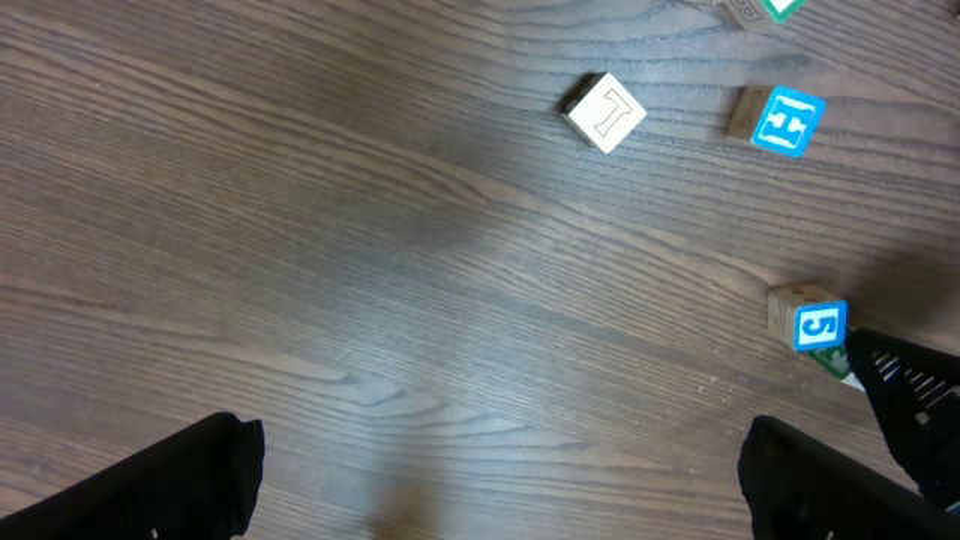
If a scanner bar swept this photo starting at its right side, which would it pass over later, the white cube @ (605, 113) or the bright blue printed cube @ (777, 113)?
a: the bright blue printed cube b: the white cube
b: the white cube
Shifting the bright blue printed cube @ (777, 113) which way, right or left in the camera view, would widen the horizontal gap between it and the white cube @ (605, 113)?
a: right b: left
a: right
